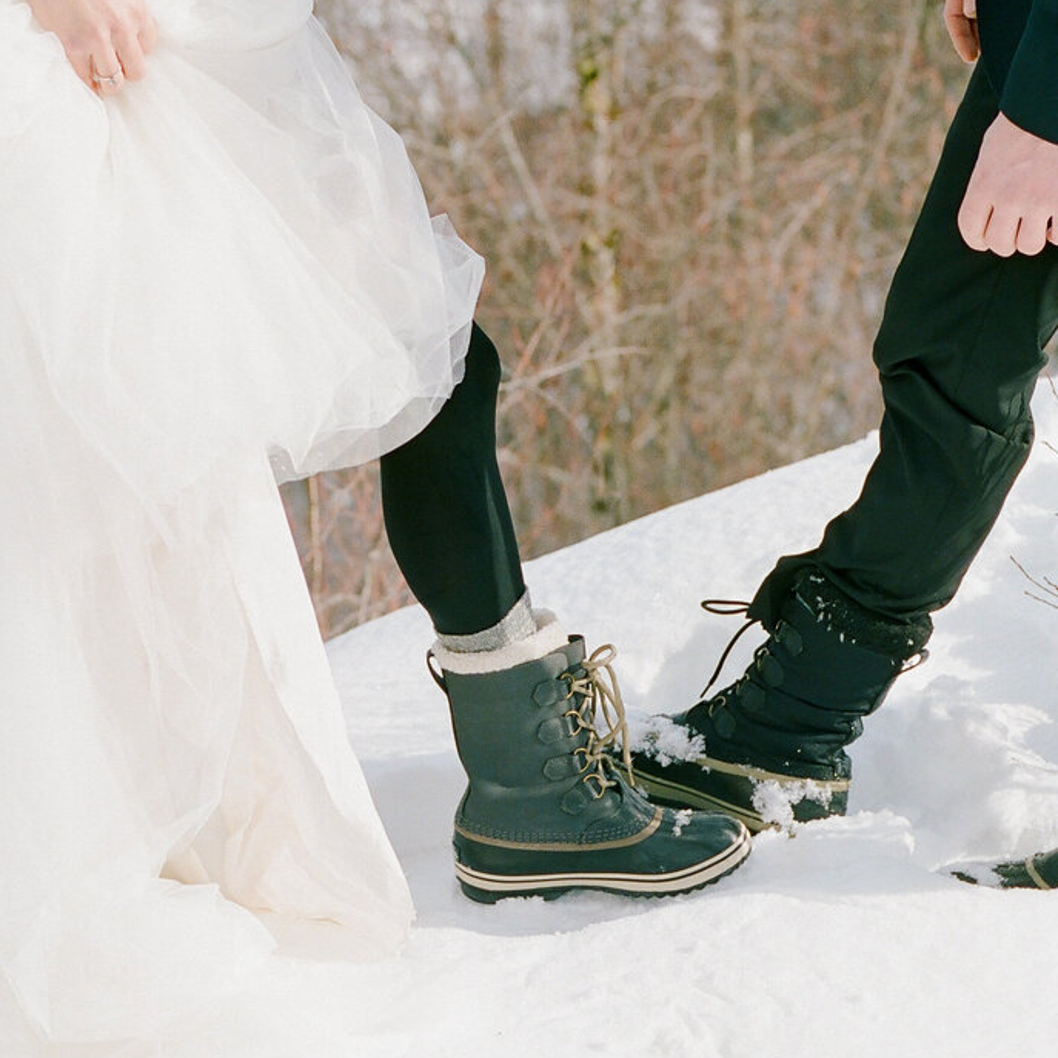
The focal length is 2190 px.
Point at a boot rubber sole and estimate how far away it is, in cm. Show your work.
Location: (599, 878)
Edges: (458, 884), (744, 858)
Span in the image = √((744 − 458)² + (884 − 858)²) = 287 px
Real span ≈ 27.1 cm
Distance = focal length × real span / span in the image = 2190 × 27.1 / 287 = 206.8 cm
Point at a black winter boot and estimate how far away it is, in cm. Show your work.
Location: (567, 790)
Edges: (435, 672), (687, 890)
Span in the image = √((687 − 435)² + (890 − 672)²) = 333 px
Real span ≈ 31.5 cm
Distance = focal length × real span / span in the image = 2190 × 31.5 / 333 = 207.2 cm
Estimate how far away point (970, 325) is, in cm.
209.5
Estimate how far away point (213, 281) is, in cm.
178.3
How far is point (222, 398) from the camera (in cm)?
176.9
